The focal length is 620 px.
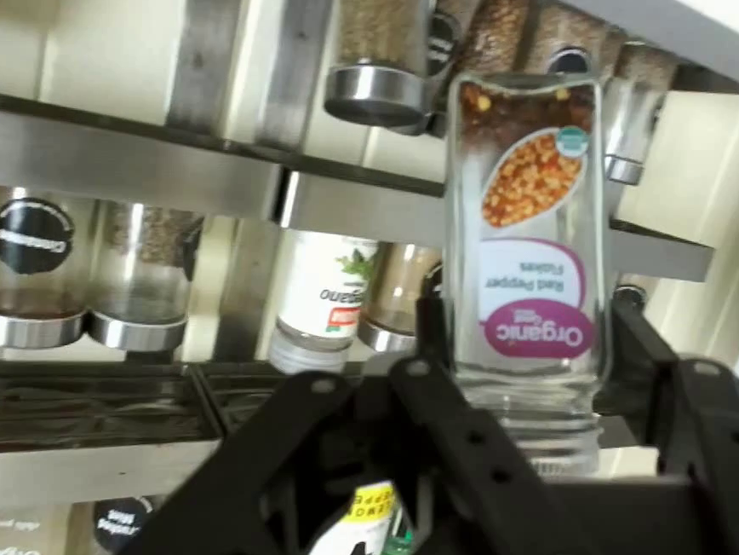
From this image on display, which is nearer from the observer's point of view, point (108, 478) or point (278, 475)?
point (278, 475)

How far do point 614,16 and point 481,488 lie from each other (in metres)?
0.295

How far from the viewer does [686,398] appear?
0.109 m

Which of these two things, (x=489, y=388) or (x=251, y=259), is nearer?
(x=489, y=388)

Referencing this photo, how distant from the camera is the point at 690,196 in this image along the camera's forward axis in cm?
50.3

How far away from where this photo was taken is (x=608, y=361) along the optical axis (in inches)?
6.00

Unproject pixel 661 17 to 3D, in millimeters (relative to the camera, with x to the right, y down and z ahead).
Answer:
(155, -138, 321)

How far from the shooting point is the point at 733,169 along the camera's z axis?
0.512 meters

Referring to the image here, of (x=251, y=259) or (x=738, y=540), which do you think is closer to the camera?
(x=738, y=540)

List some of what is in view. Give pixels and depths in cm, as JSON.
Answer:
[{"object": "jar", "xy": [528, 190], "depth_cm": 15.5}]

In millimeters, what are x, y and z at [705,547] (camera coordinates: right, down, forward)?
(45, 36, 81)

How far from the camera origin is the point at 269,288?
358 mm

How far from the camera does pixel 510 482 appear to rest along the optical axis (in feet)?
0.281

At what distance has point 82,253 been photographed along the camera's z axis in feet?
0.915

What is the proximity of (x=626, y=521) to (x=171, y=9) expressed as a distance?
0.294m

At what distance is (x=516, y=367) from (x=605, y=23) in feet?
0.800

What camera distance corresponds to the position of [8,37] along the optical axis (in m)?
0.275

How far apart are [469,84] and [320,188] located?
125 millimetres
